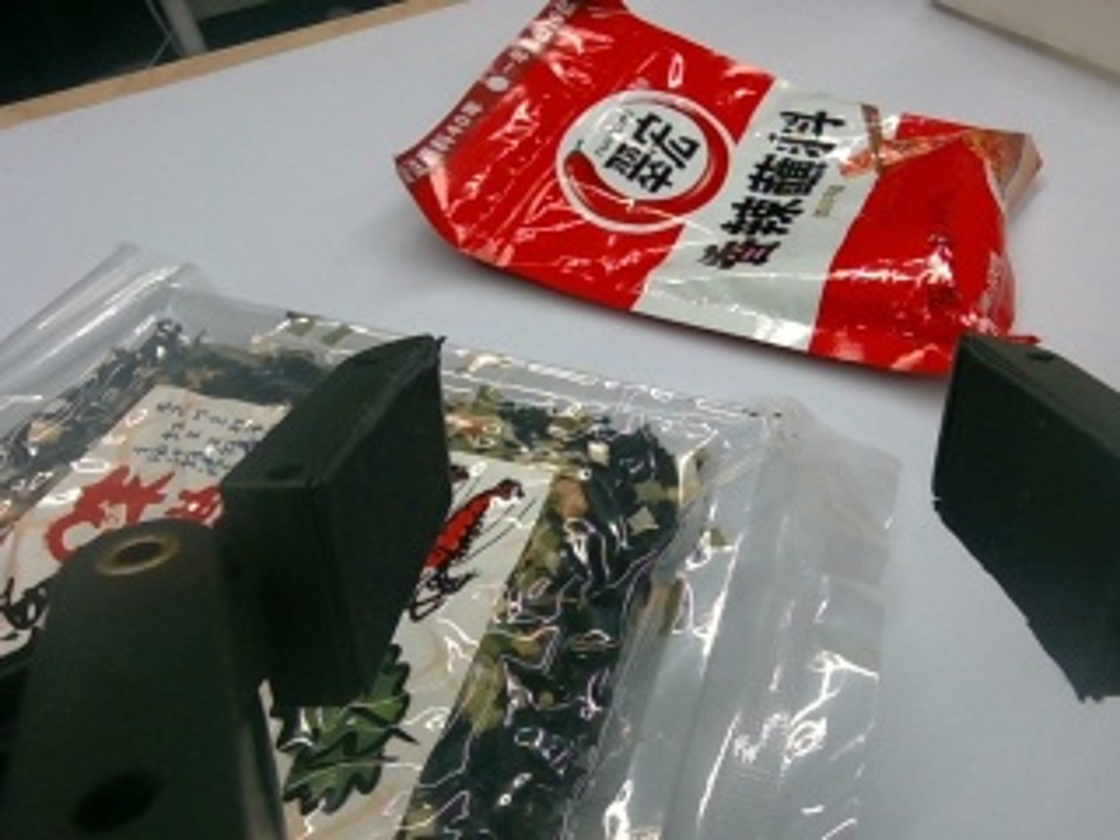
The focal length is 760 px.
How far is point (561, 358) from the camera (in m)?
0.24
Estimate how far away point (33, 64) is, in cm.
163.0
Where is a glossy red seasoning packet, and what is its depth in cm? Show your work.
Pixel: (712, 197)
Endpoints: (459, 103), (1011, 284)
Apparent span = sqrt((1011 - 459)**2 + (284 - 103)**2) = 581 px
Actual span ~ 20.7 cm
Depth = focal length * actual span / apparent span = 760 * 20.7 / 581 = 27.1 cm
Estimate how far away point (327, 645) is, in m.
0.08
